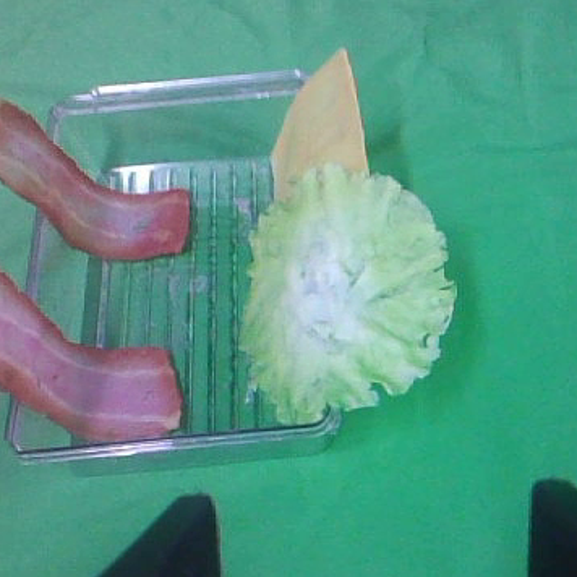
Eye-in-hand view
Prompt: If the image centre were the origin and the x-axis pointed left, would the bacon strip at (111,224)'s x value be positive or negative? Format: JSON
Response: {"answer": "positive"}

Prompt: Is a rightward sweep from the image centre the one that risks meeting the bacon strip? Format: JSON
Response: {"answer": "no"}

